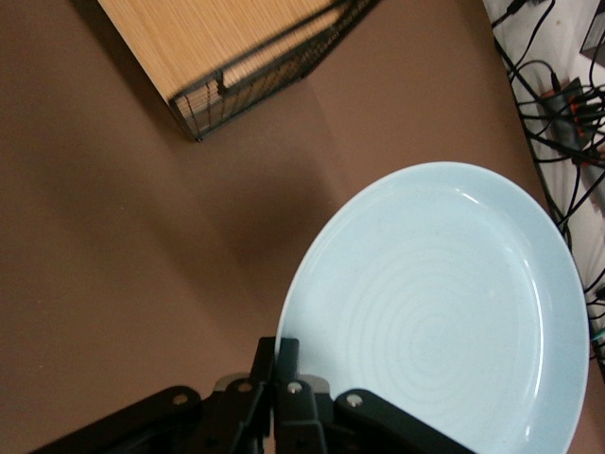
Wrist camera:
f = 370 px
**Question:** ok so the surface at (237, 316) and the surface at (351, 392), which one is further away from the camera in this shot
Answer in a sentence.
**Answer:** Of the pair the surface at (237, 316) and the surface at (351, 392), the one farther out is the surface at (237, 316).

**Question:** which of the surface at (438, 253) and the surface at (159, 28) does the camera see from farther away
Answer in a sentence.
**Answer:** Depth comparison of the surface at (438, 253) and the surface at (159, 28): the farther is the surface at (159, 28).

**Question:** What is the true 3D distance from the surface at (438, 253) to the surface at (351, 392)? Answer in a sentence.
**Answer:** Going straight from the surface at (438, 253) to the surface at (351, 392) covers 10.3 cm.

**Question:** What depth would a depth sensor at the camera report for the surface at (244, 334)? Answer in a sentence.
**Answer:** Relative to the camera, the surface at (244, 334) sits at a depth of 46.8 cm.

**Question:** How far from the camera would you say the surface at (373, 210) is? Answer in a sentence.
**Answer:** From the lens, the surface at (373, 210) is about 17.5 cm away.

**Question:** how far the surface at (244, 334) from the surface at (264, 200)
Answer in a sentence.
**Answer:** The vector from the surface at (244, 334) to the surface at (264, 200) has a length of 17.2 cm.

